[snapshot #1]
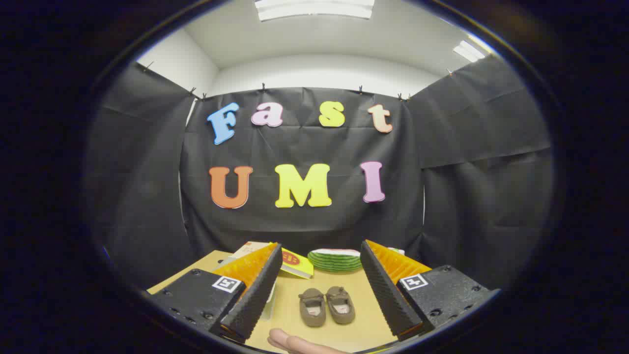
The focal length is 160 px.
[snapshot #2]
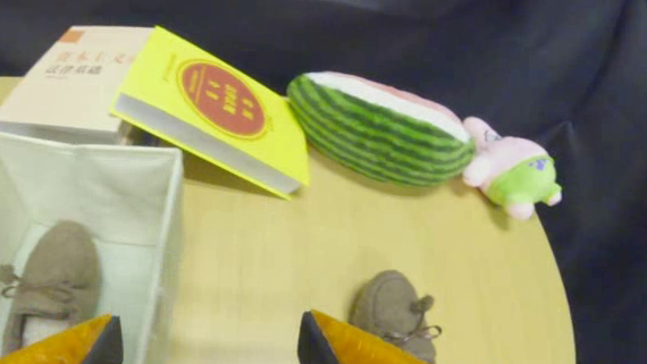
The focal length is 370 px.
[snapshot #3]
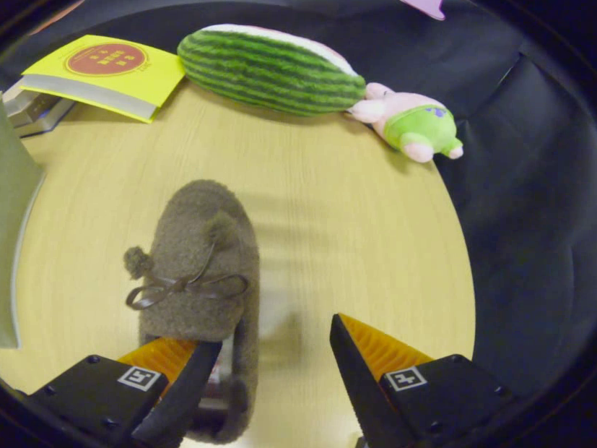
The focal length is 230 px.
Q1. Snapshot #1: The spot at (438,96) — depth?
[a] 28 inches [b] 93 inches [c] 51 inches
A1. [a] 28 inches

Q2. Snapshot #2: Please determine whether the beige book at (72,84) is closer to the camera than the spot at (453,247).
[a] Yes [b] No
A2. [a] Yes

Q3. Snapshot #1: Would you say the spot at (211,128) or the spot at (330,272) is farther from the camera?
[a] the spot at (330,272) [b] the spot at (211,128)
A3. [b] the spot at (211,128)

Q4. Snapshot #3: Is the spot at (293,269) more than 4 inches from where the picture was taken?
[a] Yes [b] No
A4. [a] Yes

